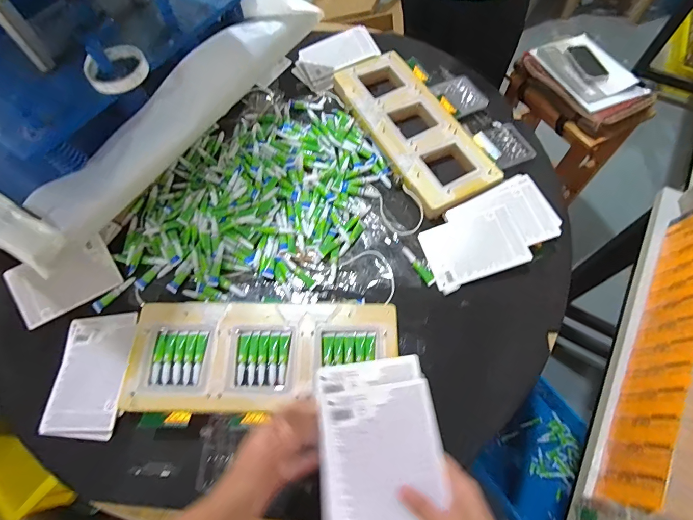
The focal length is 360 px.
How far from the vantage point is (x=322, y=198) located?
28.09 inches

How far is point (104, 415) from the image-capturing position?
0.564 m

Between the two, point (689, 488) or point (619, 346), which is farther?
point (619, 346)

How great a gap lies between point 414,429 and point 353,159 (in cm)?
54.0

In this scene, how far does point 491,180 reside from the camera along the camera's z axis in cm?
69.6

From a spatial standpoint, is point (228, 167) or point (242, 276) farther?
point (228, 167)

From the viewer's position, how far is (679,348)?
506mm

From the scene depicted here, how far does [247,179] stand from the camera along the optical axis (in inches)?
28.06

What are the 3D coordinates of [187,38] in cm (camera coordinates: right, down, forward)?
(-27.5, -38.3, 62.8)

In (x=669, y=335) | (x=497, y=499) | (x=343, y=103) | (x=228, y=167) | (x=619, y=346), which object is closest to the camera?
(x=669, y=335)

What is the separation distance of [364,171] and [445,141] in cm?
17.5

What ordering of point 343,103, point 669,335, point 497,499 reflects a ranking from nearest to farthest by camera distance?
point 669,335
point 343,103
point 497,499

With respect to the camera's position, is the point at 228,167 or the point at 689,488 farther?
the point at 228,167

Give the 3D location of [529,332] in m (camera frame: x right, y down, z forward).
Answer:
(0.307, 0.121, 0.609)

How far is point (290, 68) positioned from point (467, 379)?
816 millimetres

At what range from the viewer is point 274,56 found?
0.745 m

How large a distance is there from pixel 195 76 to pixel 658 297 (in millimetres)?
868

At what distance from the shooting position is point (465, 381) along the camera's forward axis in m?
0.580

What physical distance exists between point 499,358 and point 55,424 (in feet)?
2.319

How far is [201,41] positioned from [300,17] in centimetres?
21.0

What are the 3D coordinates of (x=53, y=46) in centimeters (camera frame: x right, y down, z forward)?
(-48.2, -35.2, 59.7)

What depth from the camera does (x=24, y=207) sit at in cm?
53.3

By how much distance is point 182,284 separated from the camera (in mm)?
659
